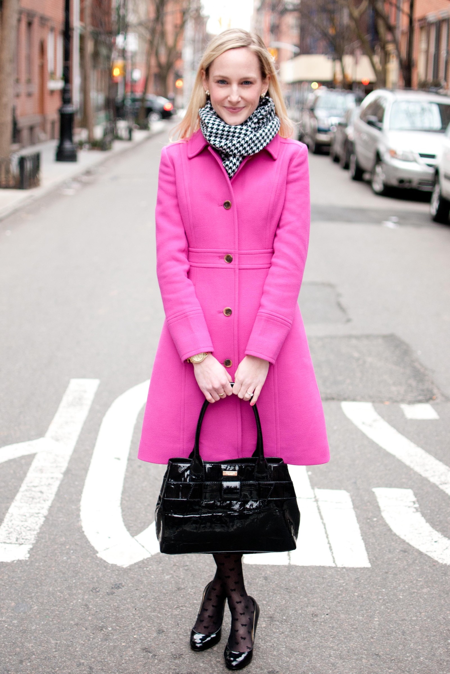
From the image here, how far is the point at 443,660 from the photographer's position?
289 cm

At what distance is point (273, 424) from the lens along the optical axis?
2.77 metres

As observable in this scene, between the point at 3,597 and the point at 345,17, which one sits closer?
the point at 3,597

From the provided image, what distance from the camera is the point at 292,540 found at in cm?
268

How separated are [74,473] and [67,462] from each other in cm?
16

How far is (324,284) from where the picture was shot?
911 centimetres

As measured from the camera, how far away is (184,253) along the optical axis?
270 centimetres

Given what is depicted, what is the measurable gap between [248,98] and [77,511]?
7.18 feet

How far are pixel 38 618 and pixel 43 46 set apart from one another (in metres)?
31.0

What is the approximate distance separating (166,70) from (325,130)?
1405 inches

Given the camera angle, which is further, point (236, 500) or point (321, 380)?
point (321, 380)

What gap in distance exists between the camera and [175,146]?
274cm

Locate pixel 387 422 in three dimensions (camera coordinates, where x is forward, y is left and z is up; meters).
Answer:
(5.21, -1.01, -0.53)

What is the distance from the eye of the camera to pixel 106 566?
3.47 meters

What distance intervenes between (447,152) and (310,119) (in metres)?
16.0

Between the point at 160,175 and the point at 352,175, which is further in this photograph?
the point at 352,175

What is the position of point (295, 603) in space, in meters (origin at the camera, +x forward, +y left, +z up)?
(3.23, -0.27, -1.03)

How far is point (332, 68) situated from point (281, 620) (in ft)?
214

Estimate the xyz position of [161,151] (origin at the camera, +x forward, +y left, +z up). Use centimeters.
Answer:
(269, 20, 60)

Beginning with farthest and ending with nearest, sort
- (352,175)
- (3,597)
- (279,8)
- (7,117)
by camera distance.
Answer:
1. (279,8)
2. (352,175)
3. (7,117)
4. (3,597)

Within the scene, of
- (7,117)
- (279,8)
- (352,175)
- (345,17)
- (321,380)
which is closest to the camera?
(321,380)

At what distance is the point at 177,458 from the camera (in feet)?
8.80

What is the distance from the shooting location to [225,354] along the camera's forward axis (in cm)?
271
